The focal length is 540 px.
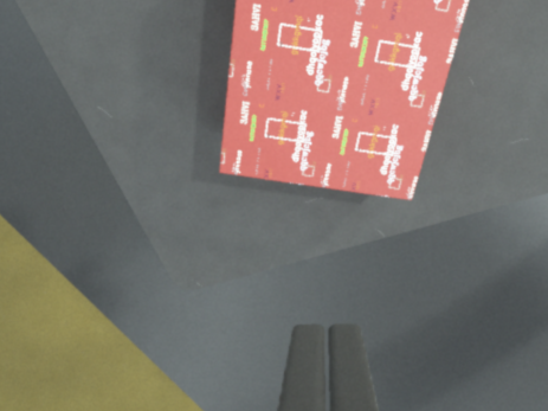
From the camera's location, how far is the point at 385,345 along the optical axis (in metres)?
0.605

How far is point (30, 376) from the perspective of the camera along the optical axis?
1980 millimetres

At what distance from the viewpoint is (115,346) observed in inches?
74.47

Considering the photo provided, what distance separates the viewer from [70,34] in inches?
17.77

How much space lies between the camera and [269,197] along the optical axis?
1.696ft

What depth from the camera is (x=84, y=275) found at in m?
0.576

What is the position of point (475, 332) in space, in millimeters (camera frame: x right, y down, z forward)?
(223, 140, 589)

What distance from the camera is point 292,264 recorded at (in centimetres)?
55.6

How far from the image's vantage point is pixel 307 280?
565 millimetres

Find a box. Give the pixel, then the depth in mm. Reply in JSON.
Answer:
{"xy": [342, 40], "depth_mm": 371}

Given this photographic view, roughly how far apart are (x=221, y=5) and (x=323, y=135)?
135mm

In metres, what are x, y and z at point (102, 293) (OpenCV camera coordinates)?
(-0.177, 0.090, 0.587)
